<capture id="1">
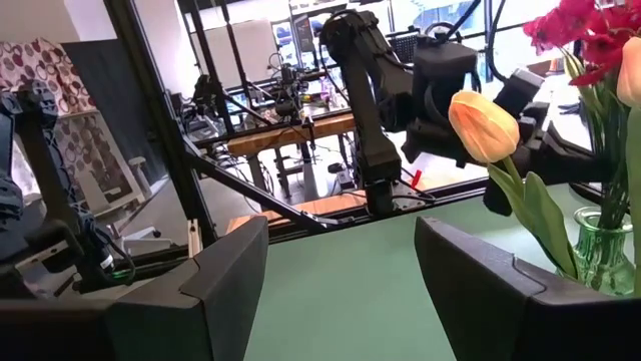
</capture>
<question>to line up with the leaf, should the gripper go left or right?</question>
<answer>right</answer>
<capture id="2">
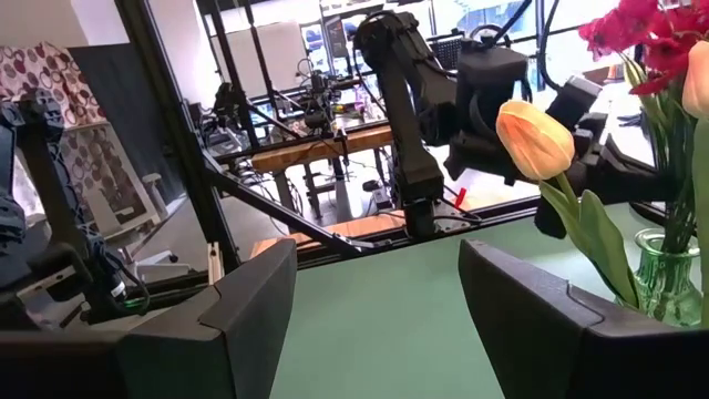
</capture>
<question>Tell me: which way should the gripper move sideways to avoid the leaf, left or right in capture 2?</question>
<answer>left</answer>
